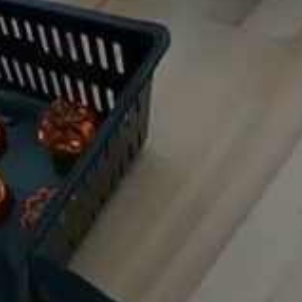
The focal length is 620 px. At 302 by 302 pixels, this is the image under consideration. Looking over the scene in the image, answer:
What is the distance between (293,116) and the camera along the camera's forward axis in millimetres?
248

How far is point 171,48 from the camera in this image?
0.279m

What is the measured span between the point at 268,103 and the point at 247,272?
0.230ft

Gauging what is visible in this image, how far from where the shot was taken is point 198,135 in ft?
0.822

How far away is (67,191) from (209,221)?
64 mm

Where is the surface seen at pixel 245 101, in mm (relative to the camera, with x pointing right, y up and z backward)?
(35, 19, -256)

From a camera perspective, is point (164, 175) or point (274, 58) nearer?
point (164, 175)

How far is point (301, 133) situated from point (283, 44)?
4.4 cm

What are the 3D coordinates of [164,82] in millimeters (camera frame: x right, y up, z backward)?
(4, 28, -270)

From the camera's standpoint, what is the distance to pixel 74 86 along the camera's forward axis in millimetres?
251

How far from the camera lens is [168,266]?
0.222m

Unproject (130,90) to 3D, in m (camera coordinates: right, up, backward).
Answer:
(-0.007, 0.019, -0.200)

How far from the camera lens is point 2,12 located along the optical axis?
24.1 cm

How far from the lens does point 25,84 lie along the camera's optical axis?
26.9 cm

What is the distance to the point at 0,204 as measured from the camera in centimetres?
23.9

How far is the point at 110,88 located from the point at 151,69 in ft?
0.137

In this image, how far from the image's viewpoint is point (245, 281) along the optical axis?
215mm

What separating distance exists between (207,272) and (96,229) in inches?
1.75

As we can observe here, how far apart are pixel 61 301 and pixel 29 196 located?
0.541 feet
